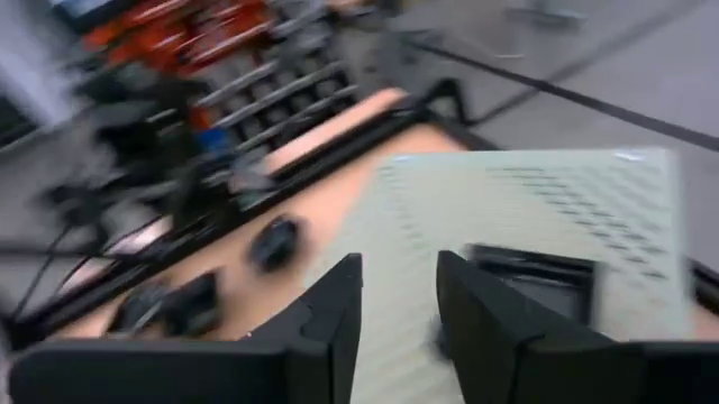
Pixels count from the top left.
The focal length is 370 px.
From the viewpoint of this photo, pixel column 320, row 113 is 216.5cm away.
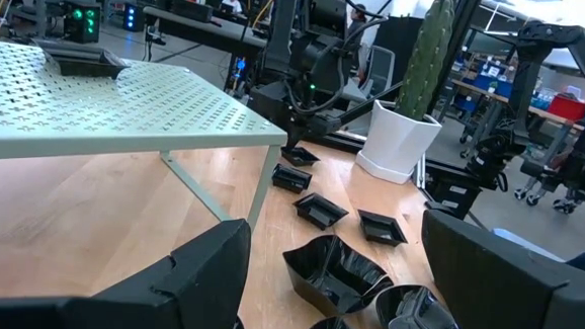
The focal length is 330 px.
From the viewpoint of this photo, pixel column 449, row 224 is 8.9cm away.
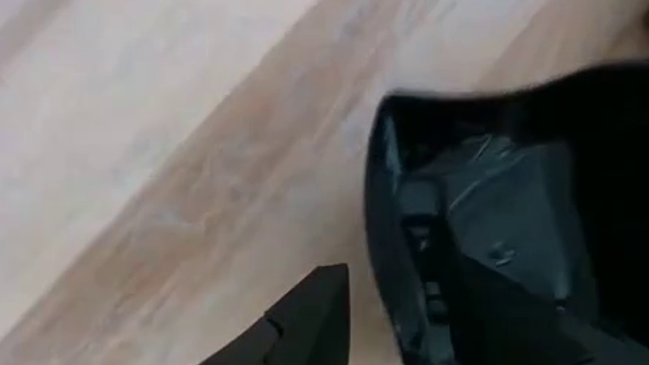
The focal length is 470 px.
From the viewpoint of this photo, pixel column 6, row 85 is 11.4cm away.
